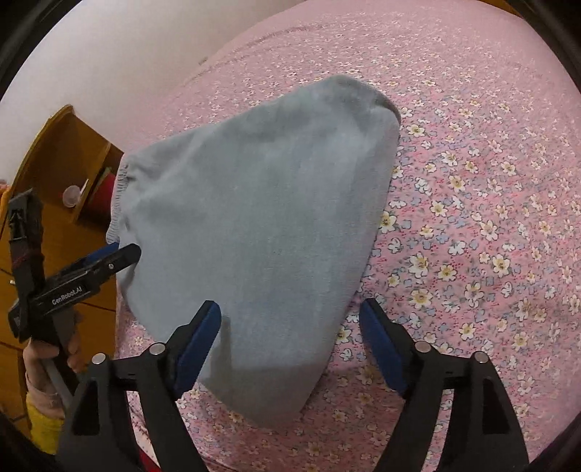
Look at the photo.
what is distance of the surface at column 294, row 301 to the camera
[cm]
about 11.4 centimetres

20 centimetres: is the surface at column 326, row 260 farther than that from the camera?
no

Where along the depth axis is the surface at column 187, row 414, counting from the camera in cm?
about 12.2 centimetres

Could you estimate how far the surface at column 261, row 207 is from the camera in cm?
about 13.5 centimetres

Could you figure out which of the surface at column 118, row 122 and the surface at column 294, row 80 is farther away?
the surface at column 118, row 122

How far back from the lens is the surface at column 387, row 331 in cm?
about 7.8 centimetres

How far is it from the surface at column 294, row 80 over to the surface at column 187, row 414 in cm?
about 31.2 centimetres

